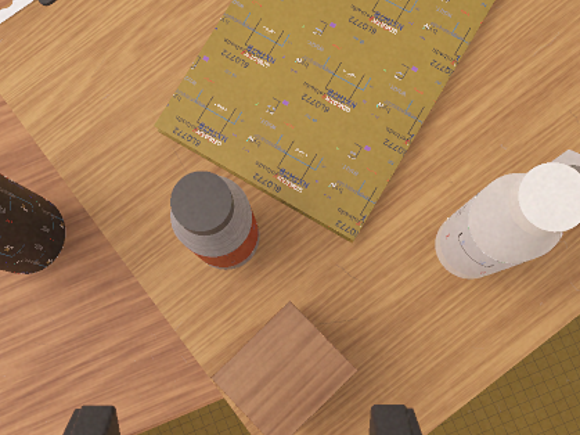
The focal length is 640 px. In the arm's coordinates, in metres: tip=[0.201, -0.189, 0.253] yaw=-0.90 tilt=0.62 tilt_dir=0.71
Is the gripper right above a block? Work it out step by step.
Block: pixel (284, 374)
Going straight down, the gripper lands at: (272, 382)
Offset right in the picture ~ 0.007 m
Offset up in the picture ~ 0.004 m
Picture right, in the arm's axes = (cos(yaw), sin(yaw)) = (cos(-0.90), sin(-0.90)) = (0.622, -0.783)
Picture up, in the arm's axes = (-sin(yaw), cos(yaw)) = (0.783, 0.622)
Move = offset right * picture right + offset up * picture up = 0.007 * (0.622, -0.783) + 0.004 * (0.783, 0.622) = (0.007, -0.003) m
New position = tip + move = (0.201, -0.189) + (0.007, -0.003) = (0.208, -0.192) m
Length of the move = sqrt(0.007**2 + (-0.003)**2) = 0.008 m
Lined up (within 0.02 m)? 0.008 < 0.02, so yes
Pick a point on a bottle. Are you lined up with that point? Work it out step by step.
Bottle: pixel (213, 219)
Going straight down, the gripper lands at: (272, 382)
Offset right in the picture ~ -0.026 m
Offset up in the picture ~ 0.080 m
Picture right, in the arm's axes = (cos(yaw), sin(yaw)) = (cos(-0.90), sin(-0.90)) = (0.622, -0.783)
Picture up, in the arm's axes = (-sin(yaw), cos(yaw)) = (0.783, 0.622)
Move = offset right * picture right + offset up * picture up = -0.026 * (0.622, -0.783) + 0.080 * (0.783, 0.622) = (0.046, 0.070) m
New position = tip + move = (0.201, -0.189) + (0.046, 0.070) = (0.247, -0.119) m
Length of the move = sqrt(0.046**2 + 0.070**2) = 0.084 m
Lined up (within 0.02 m)? 0.084 >= 0.02, so no
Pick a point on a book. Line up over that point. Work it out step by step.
Book: pixel (335, 63)
Going straight down, the gripper lands at: (272, 382)
Offset right in the picture ~ 0.040 m
Offset up in the picture ~ 0.200 m
Picture right, in the arm's axes = (cos(yaw), sin(yaw)) = (cos(-0.90), sin(-0.90)) = (0.622, -0.783)
Picture up, in the arm's axes = (-sin(yaw), cos(yaw)) = (0.783, 0.622)
Move = offset right * picture right + offset up * picture up = 0.040 * (0.622, -0.783) + 0.200 * (0.783, 0.622) = (0.181, 0.093) m
New position = tip + move = (0.201, -0.189) + (0.181, 0.093) = (0.382, -0.096) m
Length of the move = sqrt(0.181**2 + 0.093**2) = 0.203 m
Lined up before the move (within 0.02 m)? 0.203 >= 0.02, so no
